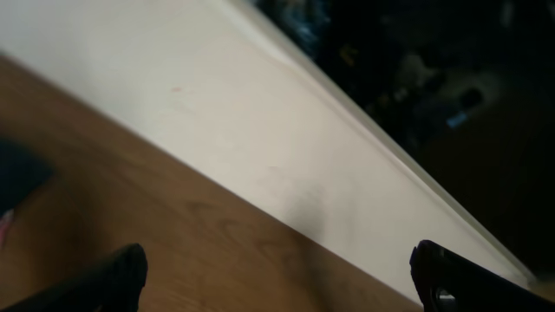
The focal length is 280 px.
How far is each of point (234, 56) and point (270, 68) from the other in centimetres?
6.9

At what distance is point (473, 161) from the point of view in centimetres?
78.7

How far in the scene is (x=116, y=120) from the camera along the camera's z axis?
62.7 cm

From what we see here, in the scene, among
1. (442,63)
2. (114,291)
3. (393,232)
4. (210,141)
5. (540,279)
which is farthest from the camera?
(540,279)

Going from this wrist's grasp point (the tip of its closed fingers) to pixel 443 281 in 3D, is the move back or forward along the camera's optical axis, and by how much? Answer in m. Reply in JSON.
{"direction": "back", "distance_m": 0.019}

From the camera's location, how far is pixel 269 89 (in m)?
0.549

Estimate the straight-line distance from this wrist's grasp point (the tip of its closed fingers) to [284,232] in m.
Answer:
0.730

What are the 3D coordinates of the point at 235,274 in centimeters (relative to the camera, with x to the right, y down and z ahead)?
(-9.8, 26.0, 62.2)

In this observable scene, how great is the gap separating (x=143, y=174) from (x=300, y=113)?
1.177ft

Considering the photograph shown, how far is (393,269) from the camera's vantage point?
943 millimetres

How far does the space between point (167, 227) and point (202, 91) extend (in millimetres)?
286

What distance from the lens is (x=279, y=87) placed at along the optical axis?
545 millimetres

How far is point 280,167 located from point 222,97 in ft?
0.713

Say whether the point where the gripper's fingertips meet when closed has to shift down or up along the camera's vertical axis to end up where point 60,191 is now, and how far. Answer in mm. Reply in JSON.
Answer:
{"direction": "down", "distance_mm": 27}

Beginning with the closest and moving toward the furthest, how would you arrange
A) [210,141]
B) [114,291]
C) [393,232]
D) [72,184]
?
[114,291] → [72,184] → [210,141] → [393,232]

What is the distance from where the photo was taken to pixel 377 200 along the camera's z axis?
2.386 feet

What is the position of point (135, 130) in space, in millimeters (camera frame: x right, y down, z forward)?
(-330, -60, 642)

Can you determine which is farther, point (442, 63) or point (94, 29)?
point (442, 63)

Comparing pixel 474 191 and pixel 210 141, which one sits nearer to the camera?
pixel 210 141

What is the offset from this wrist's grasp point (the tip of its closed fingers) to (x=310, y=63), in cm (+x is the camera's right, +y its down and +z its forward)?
(5.8, -20.5, 42.4)

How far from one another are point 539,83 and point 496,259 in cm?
52.7

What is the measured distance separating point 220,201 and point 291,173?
0.629 feet

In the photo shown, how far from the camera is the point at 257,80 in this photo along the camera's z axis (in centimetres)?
53.8

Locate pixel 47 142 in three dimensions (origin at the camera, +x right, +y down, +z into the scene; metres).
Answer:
(-0.422, -0.026, 0.505)

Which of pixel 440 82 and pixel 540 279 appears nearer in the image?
pixel 440 82

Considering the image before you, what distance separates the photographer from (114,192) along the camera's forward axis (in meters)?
0.539

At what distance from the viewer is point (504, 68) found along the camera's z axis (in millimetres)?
736
